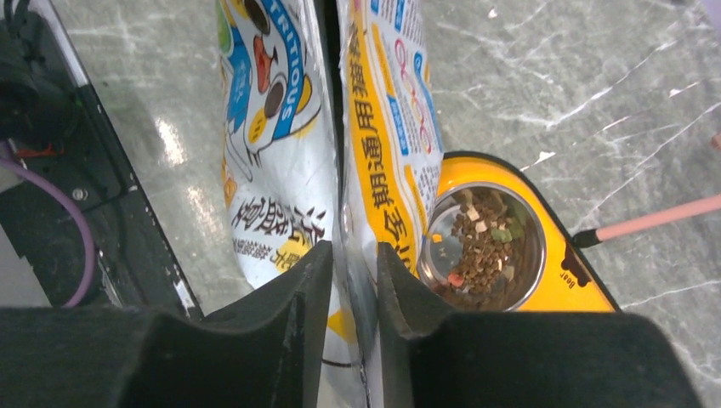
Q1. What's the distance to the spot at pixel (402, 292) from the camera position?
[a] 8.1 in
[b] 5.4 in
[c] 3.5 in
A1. c

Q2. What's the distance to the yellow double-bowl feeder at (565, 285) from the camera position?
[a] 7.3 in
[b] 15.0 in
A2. b

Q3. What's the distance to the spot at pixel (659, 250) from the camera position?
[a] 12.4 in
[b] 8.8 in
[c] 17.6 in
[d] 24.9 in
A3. c

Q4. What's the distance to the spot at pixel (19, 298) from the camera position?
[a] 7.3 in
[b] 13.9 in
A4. b

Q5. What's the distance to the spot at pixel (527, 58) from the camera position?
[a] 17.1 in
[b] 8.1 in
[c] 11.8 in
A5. a

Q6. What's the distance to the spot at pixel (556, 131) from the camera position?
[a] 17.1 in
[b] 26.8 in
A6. a

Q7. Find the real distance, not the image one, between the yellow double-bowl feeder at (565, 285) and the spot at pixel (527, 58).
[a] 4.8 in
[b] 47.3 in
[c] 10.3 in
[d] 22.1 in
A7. c

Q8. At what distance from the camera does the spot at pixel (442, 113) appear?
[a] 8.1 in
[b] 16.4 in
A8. b

